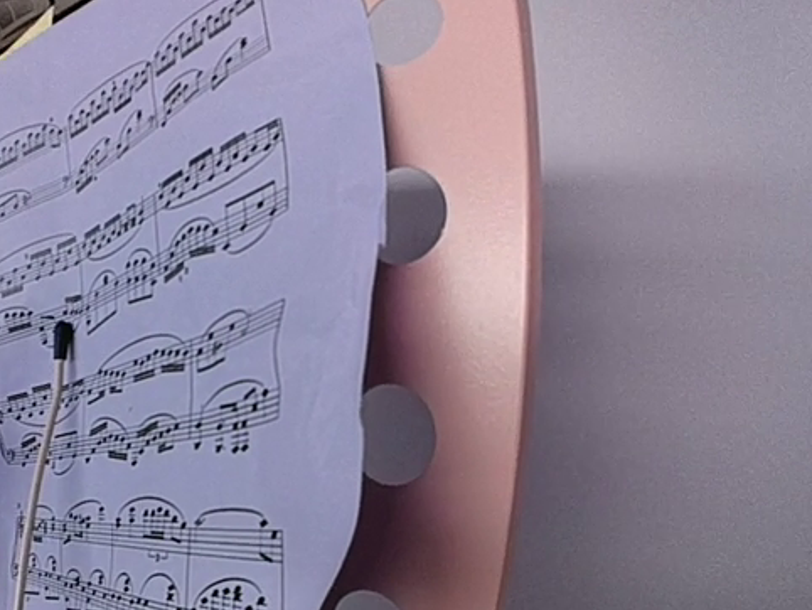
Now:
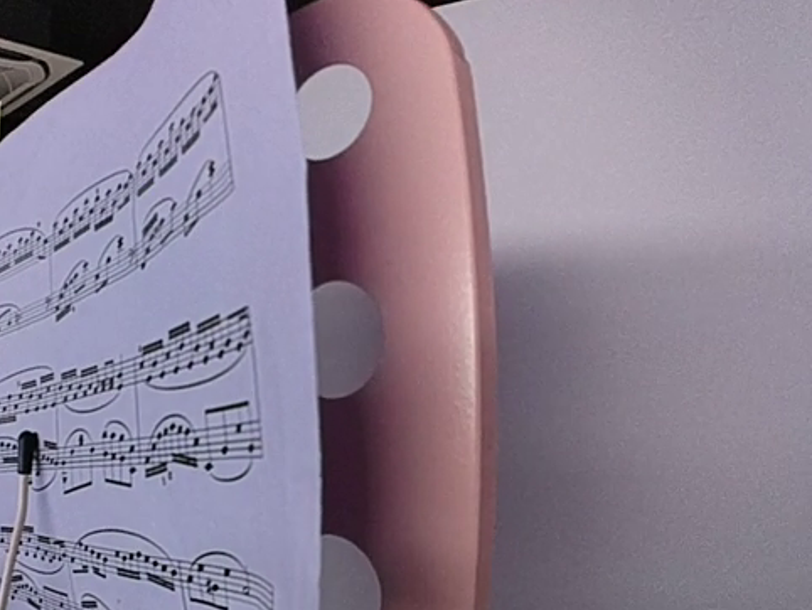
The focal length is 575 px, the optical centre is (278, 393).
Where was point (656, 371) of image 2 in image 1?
[658, 314]
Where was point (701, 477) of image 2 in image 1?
[697, 422]
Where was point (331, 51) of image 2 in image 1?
out of view
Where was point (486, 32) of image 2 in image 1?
out of view
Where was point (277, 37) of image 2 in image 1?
out of view
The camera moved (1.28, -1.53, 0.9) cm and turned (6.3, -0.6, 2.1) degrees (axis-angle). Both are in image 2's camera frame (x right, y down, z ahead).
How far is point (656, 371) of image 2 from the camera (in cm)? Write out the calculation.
In image 1: (658, 314)
Lens distortion: too large to triangulate
Depth by eye ≈ 40.3 cm
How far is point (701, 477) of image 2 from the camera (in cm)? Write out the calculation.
In image 1: (697, 422)
Lens distortion: too large to triangulate
Depth by eye ≈ 39.4 cm
